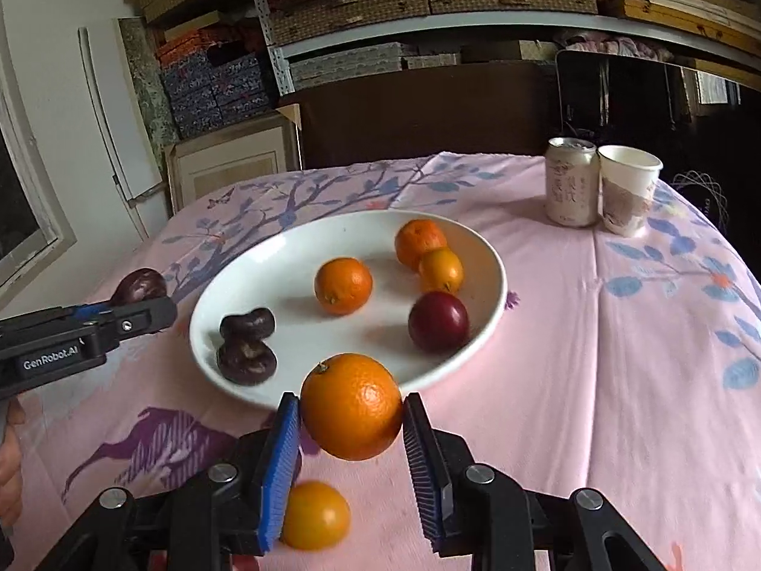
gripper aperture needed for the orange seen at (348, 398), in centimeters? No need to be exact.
roughly 3 cm

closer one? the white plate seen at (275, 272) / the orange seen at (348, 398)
the orange

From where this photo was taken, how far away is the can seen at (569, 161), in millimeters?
roughly 311 mm

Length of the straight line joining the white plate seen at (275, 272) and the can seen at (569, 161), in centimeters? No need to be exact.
roughly 33 cm

